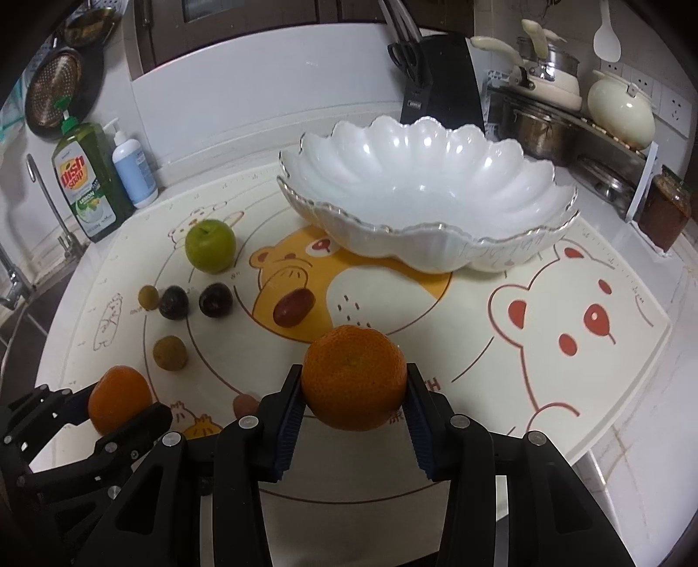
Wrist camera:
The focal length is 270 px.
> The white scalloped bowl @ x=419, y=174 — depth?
310 millimetres.
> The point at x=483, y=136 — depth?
275 millimetres.
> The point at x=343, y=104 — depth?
433 millimetres.
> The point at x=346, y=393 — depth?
95 millimetres.
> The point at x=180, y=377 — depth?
160 millimetres.
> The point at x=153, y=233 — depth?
297 millimetres.
